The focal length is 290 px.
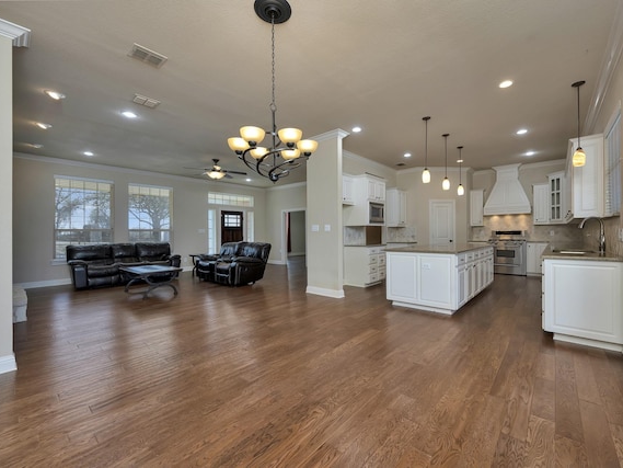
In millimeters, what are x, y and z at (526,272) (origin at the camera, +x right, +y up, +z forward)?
(5430, -966, 7135)

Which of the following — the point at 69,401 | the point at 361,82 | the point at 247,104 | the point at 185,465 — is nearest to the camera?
the point at 185,465

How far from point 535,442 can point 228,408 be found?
182 centimetres

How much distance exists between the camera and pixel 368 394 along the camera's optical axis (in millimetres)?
2064

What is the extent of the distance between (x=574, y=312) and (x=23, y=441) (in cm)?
440

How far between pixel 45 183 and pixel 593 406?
9679mm

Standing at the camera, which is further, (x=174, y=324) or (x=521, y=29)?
(x=174, y=324)

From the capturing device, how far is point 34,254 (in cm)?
686

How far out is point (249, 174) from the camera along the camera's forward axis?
28.9 ft

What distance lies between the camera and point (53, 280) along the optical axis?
7084 mm

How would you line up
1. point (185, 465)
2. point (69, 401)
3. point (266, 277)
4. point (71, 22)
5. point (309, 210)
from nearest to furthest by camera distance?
point (185, 465) < point (69, 401) < point (71, 22) < point (309, 210) < point (266, 277)

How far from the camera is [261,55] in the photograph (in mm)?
2926

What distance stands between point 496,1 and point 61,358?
4.77 metres

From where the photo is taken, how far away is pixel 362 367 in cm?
246

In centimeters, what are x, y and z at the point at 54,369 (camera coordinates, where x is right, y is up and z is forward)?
(-218, -115, 260)

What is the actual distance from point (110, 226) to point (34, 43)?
19.3ft

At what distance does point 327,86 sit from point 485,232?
6.81 meters

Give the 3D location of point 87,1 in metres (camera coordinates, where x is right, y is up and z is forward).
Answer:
(-1.71, 1.78, 2.33)

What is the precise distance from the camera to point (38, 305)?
5002mm

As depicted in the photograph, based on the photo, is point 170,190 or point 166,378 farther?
point 170,190

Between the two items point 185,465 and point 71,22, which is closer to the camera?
point 185,465

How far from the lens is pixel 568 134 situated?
16.6 ft

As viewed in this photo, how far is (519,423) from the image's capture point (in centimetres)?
169
